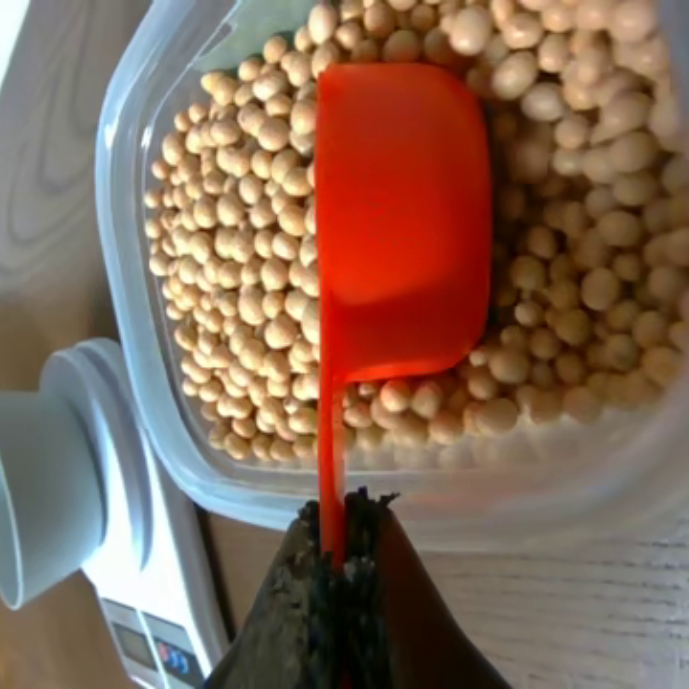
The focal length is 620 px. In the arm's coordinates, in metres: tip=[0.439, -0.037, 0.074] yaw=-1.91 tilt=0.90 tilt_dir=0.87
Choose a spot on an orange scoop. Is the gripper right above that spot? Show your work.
Orange scoop: pixel (395, 219)
Spot straight below the gripper: (410, 534)
Offset right in the image: about -0.005 m
Offset up in the image: about 0.053 m
Image right, in the arm's axes = (cos(yaw), sin(yaw)) = (cos(-1.91), sin(-1.91)) = (-0.333, -0.943)
Image up, in the arm's axes = (-sin(yaw), cos(yaw)) = (0.943, -0.333)
Move = offset right * image right + offset up * image up = -0.005 * (-0.333, -0.943) + 0.053 * (0.943, -0.333) = (0.052, -0.013) m
Target = tip + move = (0.439, -0.037) + (0.052, -0.013) = (0.491, -0.050) m
Distance to move = sqrt(0.052^2 + (-0.013)^2) = 0.054 m
Lined up (within 0.02 m)? 0.054 >= 0.02, so no
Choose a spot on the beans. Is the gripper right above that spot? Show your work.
Beans: pixel (582, 249)
Spot straight below the gripper: (410, 534)
Offset right in the image: about 0.015 m
Offset up in the image: about 0.049 m
Image right, in the arm's axes = (cos(yaw), sin(yaw)) = (cos(-1.91), sin(-1.91)) = (-0.333, -0.943)
Image up, in the arm's axes = (-sin(yaw), cos(yaw)) = (0.943, -0.333)
Move = offset right * image right + offset up * image up = 0.015 * (-0.333, -0.943) + 0.049 * (0.943, -0.333) = (0.041, -0.030) m
Target = tip + move = (0.439, -0.037) + (0.041, -0.030) = (0.480, -0.067) m
Distance to move = sqrt(0.041^2 + (-0.030)^2) = 0.051 m
Lined up (within 0.02 m)? 0.051 >= 0.02, so no
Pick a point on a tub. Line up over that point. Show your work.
Tub: pixel (134, 307)
Spot straight below the gripper: (410, 534)
Offset right in the image: about -0.101 m
Offset up in the image: about 0.032 m
Image right, in the arm's axes = (cos(yaw), sin(yaw)) = (cos(-1.91), sin(-1.91)) = (-0.333, -0.943)
Image up, in the arm's axes = (-sin(yaw), cos(yaw)) = (0.943, -0.333)
Move = offset right * image right + offset up * image up = -0.101 * (-0.333, -0.943) + 0.032 * (0.943, -0.333) = (0.064, 0.085) m
Target = tip + move = (0.439, -0.037) + (0.064, 0.085) = (0.503, 0.048) m
Distance to move = sqrt(0.064^2 + 0.085^2) = 0.106 m
Lined up before moving (within 0.02 m)? 0.106 >= 0.02, so no
